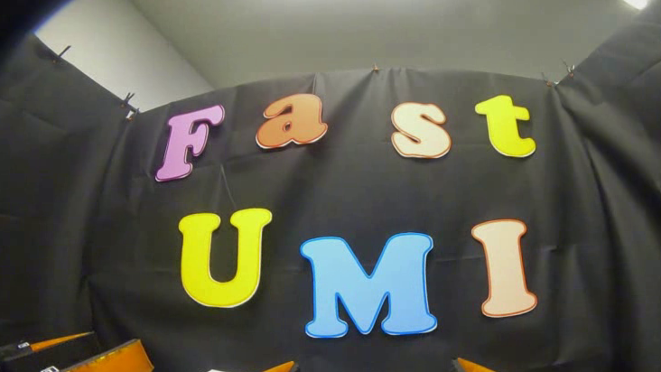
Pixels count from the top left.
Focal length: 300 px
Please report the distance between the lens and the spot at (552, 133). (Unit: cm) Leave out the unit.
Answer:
74.9
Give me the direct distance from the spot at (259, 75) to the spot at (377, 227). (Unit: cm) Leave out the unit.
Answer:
188.5
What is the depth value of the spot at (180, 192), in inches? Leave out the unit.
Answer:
32.9
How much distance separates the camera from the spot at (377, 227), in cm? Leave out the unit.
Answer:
73.2
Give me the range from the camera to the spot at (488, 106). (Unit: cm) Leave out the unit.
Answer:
83.2
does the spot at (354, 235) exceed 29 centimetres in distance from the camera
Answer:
Yes
